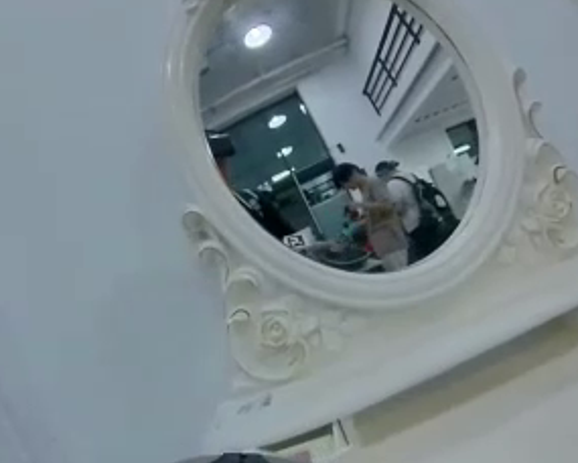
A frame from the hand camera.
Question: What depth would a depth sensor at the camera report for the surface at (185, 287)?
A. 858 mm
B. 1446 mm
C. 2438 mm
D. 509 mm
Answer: D.

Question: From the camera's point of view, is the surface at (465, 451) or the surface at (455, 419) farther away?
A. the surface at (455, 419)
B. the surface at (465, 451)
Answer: A.

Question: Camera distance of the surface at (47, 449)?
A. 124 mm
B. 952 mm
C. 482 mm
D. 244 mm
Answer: C.

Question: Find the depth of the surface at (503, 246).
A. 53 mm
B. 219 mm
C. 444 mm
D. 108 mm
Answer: C.

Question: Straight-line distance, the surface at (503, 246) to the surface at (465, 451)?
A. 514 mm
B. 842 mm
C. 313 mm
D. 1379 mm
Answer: C.

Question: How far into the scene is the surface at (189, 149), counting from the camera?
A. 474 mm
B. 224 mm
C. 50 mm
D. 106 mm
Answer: A.

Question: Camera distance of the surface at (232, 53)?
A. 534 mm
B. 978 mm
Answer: A.

